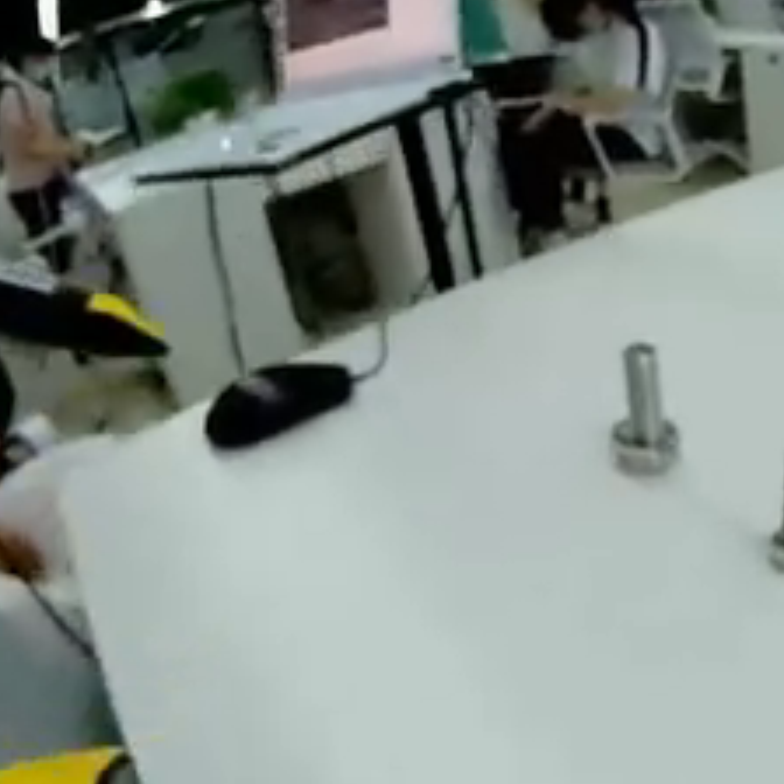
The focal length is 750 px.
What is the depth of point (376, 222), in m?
2.326
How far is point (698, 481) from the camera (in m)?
0.369
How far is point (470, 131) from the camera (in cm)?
217.7
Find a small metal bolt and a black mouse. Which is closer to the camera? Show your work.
Small metal bolt: pixel (642, 442), depth ≈ 37.6 cm
Black mouse: pixel (278, 397), depth ≈ 48.5 cm
Compare the depths: 37.6 < 48.5
Closer: small metal bolt
